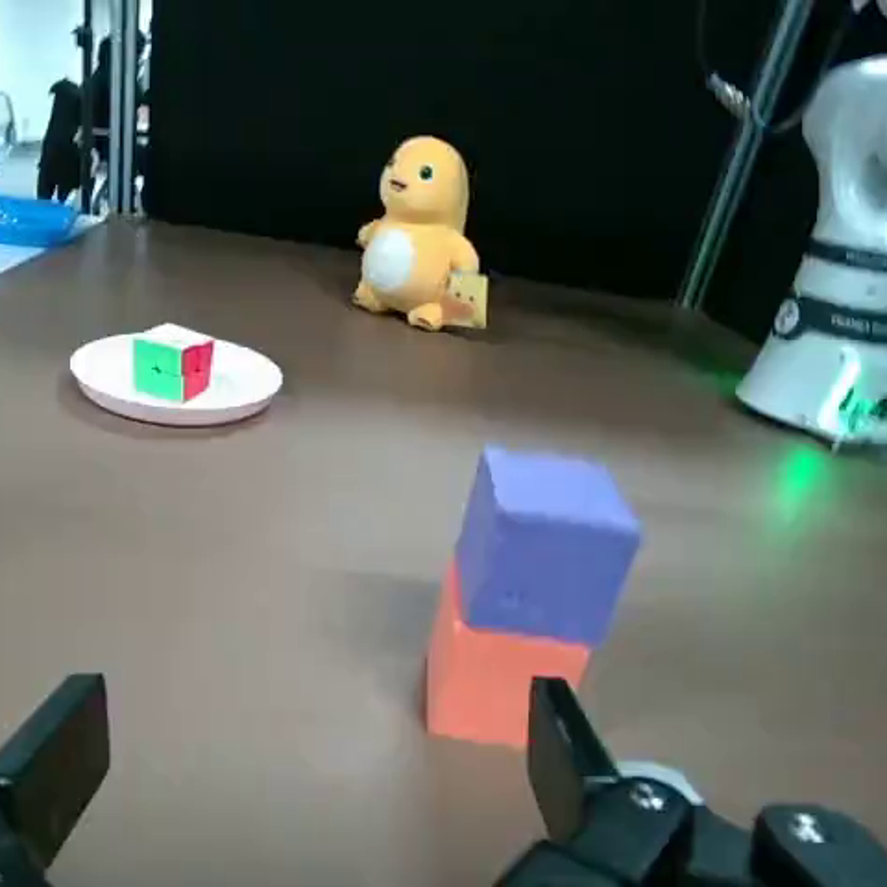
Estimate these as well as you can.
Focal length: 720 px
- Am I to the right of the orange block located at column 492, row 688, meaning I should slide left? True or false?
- false
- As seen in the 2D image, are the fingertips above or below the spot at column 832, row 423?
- below
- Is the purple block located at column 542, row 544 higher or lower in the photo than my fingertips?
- higher
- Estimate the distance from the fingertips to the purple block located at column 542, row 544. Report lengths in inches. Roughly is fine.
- 6 inches
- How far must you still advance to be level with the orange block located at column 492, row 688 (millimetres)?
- 157 millimetres
